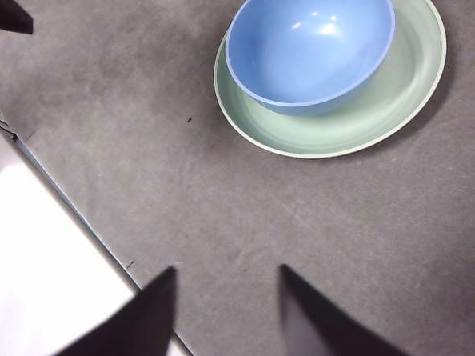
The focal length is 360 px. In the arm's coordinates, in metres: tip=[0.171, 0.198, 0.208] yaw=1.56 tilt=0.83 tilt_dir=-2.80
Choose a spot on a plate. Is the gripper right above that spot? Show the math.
Plate: at (379, 112)
Spot straight below the gripper: (307, 313)
Error right in the picture ≈ 0.074 m
Error up in the picture ≈ 0.157 m
Picture right, in the arm's axes = (cos(yaw), sin(yaw)) = (cos(1.56), sin(1.56)) = (0.011, 1.000)
Picture up, in the arm's axes = (-sin(yaw), cos(yaw)) = (-1.000, 0.011)
Move = error right × picture right + error up × picture up = 0.074 × (0.011, 1.000) + 0.157 × (-1.000, 0.011) = (-0.156, 0.076) m
New position = tip + move = (0.171, 0.198) + (-0.156, 0.076) = (0.015, 0.274) m
Distance to move = √((-0.156)² + 0.076²) = 0.174 m
Lined up (within 0.02 m)? 0.174 ≥ 0.02, so no
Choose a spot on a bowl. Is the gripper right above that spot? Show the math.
Bowl: at (311, 48)
Spot straight below the gripper: (307, 313)
Error right in the picture ≈ 0.025 m
Error up in the picture ≈ 0.240 m
Picture right, in the arm's axes = (cos(yaw), sin(yaw)) = (cos(1.56), sin(1.56)) = (0.011, 1.000)
Picture up, in the arm's axes = (-sin(yaw), cos(yaw)) = (-1.000, 0.011)
Move = error right × picture right + error up × picture up = 0.025 × (0.011, 1.000) + 0.240 × (-1.000, 0.011) = (-0.240, 0.028) m
New position = tip + move = (0.171, 0.198) + (-0.240, 0.028) = (-0.069, 0.226) m
Distance to move = √((-0.240)² + 0.028²) = 0.242 m
Lined up (within 0.02 m)? 0.242 ≥ 0.02, so no
